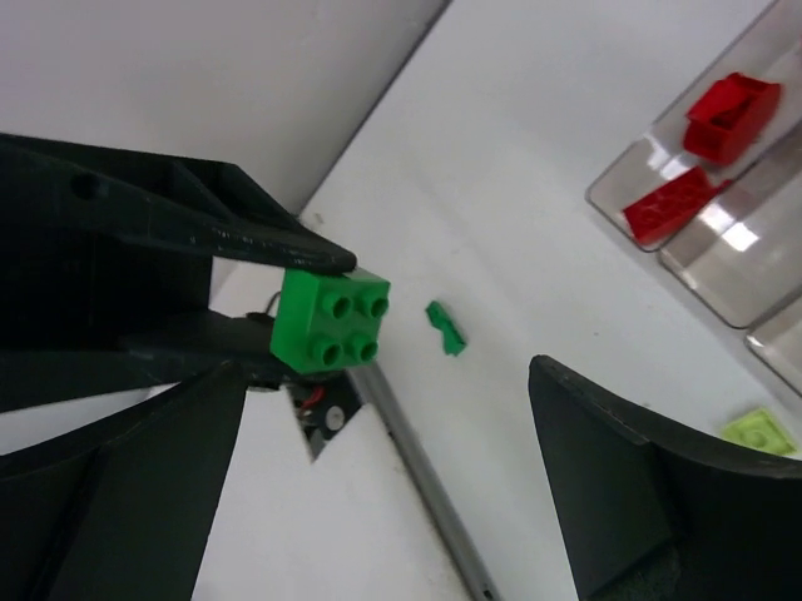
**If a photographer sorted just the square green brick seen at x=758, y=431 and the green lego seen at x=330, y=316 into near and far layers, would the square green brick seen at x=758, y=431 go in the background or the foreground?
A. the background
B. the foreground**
A

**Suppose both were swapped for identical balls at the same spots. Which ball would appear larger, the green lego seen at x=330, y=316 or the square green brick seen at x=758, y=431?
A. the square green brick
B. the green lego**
B

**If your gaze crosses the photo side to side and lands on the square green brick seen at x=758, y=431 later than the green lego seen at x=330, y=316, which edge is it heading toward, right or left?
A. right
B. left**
A

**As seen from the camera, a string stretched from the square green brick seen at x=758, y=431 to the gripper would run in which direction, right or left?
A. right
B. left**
B

